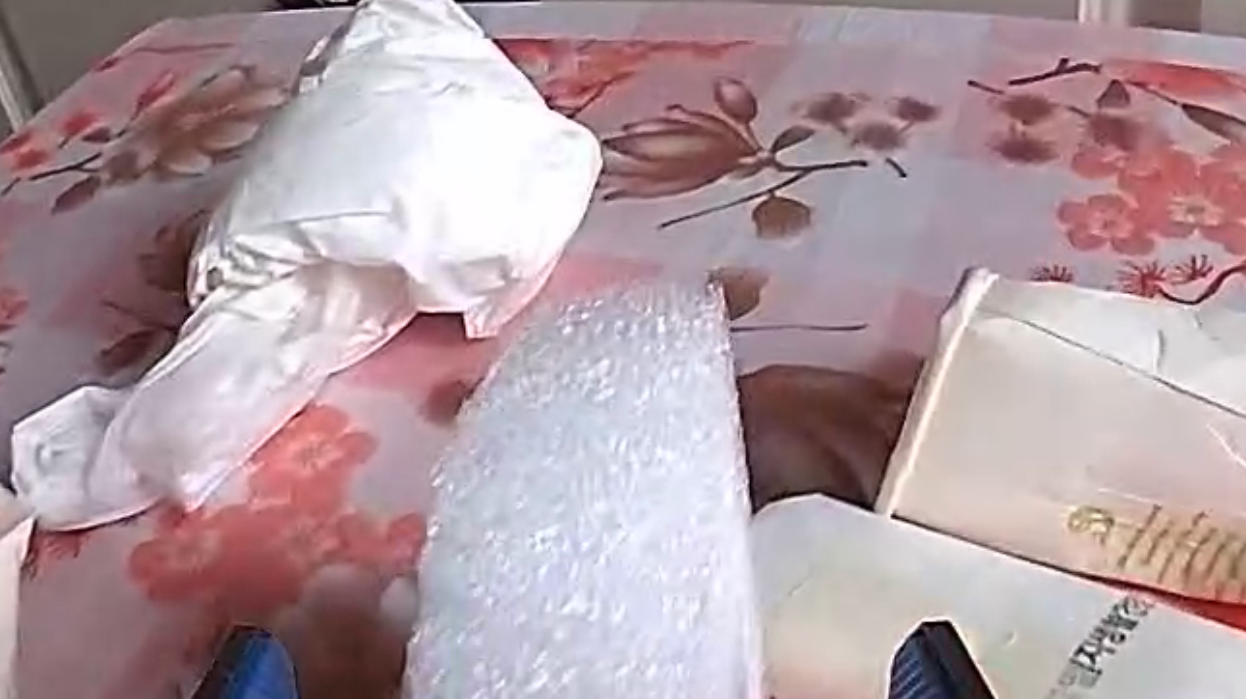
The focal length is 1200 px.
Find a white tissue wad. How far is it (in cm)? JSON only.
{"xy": [414, 176], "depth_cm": 24.4}
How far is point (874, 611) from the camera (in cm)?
16.6
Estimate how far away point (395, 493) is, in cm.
24.2
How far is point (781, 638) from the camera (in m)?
0.172
